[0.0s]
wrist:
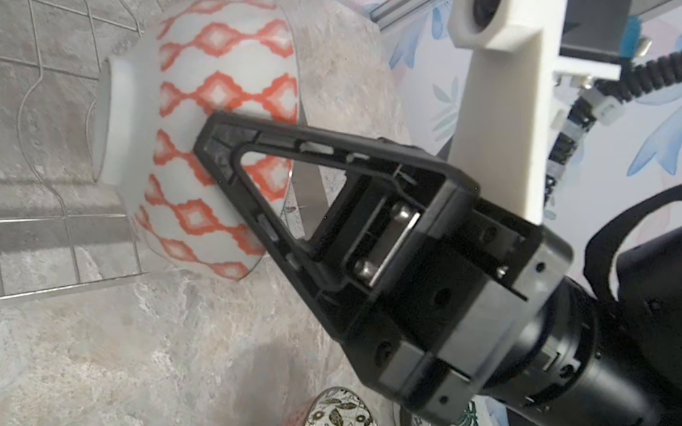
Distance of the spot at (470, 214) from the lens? 0.166 m
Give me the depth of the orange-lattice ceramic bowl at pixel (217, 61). 0.158 m
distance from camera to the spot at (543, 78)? 0.164 m
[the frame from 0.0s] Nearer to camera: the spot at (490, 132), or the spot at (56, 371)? the spot at (490, 132)
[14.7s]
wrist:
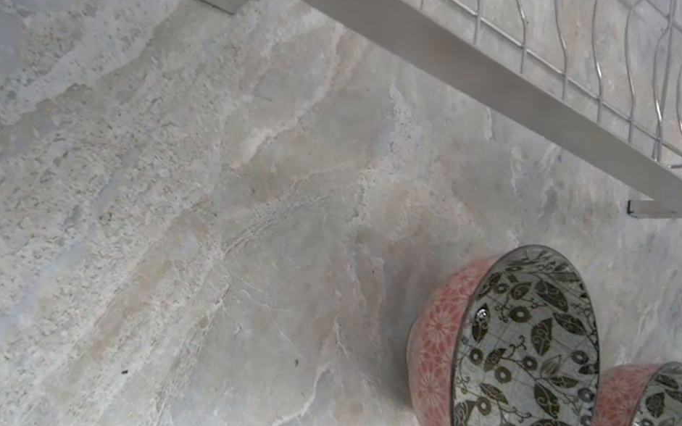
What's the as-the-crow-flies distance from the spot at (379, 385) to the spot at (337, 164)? 0.112 m
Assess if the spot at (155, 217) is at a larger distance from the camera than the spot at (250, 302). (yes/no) no
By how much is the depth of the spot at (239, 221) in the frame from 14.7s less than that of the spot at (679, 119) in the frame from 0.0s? 0.490 m
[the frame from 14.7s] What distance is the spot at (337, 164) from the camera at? 0.249 m
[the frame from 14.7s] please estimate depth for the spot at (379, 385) 0.268 m
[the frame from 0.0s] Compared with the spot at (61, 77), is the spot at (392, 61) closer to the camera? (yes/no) no
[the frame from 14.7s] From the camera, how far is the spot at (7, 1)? 0.154 m
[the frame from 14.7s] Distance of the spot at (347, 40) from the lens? 0.253 m
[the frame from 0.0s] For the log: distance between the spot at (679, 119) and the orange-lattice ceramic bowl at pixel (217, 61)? 0.716 m
